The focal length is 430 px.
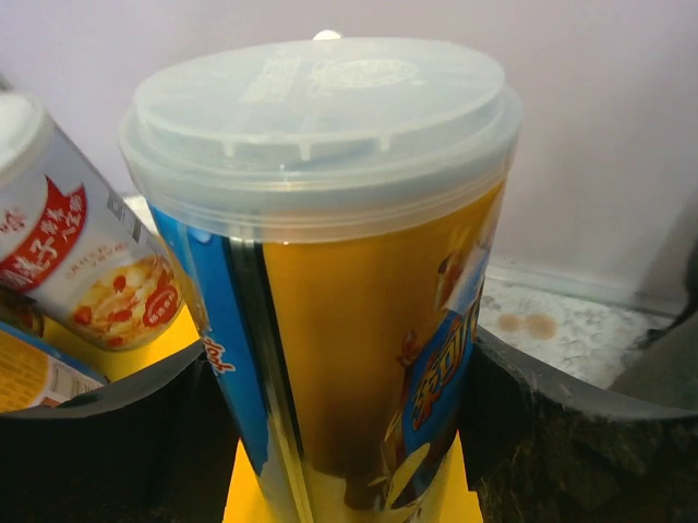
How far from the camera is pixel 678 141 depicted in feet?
1.27

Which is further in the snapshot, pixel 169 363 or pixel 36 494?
pixel 169 363

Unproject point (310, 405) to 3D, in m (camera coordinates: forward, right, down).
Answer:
(0.075, -0.007, 0.024)

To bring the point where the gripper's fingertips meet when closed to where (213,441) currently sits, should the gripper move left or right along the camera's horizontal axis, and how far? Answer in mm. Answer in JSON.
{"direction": "left", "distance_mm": 32}

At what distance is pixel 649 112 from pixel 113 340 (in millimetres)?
453

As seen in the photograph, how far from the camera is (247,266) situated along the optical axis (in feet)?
0.19

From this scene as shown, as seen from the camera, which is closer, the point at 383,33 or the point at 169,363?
the point at 169,363

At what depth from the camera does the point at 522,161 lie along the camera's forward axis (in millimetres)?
466

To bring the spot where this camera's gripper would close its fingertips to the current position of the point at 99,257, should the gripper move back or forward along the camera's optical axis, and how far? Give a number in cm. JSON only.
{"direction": "forward", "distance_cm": 4.1}

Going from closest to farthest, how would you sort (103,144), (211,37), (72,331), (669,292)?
(72,331)
(211,37)
(669,292)
(103,144)

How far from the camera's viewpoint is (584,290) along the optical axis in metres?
0.59

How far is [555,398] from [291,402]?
4.5 centimetres

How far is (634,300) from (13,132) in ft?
2.19

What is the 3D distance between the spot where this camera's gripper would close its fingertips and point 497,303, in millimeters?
493

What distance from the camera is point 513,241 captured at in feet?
1.90

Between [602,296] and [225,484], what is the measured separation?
61.0 centimetres

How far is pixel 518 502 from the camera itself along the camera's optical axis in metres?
0.08

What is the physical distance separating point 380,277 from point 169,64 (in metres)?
0.59

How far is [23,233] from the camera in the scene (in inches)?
6.30

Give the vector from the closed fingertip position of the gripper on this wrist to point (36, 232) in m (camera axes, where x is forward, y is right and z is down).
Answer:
(0.014, -0.121, -0.032)

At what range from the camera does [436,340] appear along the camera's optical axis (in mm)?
77

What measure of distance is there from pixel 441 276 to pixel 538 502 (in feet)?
0.14

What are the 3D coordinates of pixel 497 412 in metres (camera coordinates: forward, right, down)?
(0.091, 0.031, 0.031)

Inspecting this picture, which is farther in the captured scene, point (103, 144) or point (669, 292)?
point (103, 144)

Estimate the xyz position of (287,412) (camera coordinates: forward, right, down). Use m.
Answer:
(0.076, -0.012, 0.026)

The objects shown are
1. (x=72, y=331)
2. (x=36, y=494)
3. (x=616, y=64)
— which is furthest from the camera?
(x=616, y=64)

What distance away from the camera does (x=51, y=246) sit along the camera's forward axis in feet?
0.56
